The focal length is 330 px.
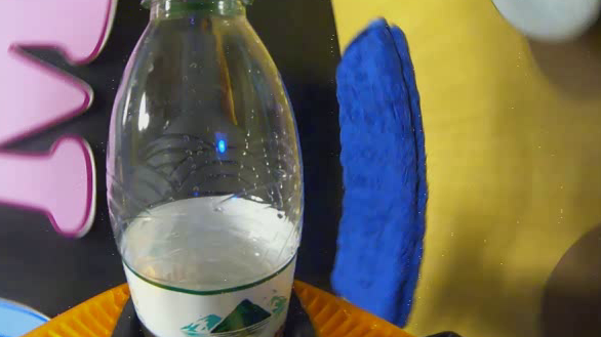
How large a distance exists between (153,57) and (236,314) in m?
0.09

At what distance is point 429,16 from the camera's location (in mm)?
290

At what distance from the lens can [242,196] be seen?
8.8cm

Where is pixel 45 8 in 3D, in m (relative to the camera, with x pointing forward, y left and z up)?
(0.280, 0.311, 0.229)

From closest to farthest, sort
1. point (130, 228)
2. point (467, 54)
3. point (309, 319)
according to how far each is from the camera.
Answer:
point (130, 228), point (309, 319), point (467, 54)

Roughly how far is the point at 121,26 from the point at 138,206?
0.37 metres

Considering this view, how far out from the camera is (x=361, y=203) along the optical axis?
390 millimetres

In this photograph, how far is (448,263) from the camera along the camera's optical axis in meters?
0.27

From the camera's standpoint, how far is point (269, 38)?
0.42 metres

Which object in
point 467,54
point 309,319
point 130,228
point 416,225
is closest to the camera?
point 130,228

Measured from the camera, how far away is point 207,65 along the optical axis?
7.9 centimetres

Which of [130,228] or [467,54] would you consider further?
[467,54]

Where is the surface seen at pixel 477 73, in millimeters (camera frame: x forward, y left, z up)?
(244, -158, 83)

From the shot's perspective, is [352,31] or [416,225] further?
[352,31]

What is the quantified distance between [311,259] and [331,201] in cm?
9.4

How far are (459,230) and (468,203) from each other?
0.092 feet

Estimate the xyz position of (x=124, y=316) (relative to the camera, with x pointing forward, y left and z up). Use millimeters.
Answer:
(102, 61, -67)

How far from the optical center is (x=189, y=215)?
0.08m

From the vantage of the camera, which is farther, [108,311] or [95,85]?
[95,85]

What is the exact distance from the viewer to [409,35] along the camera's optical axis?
0.33 meters

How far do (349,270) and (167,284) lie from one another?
34.1 cm

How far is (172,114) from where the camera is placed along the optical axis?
0.256 ft

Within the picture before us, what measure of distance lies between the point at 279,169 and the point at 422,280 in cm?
27.6
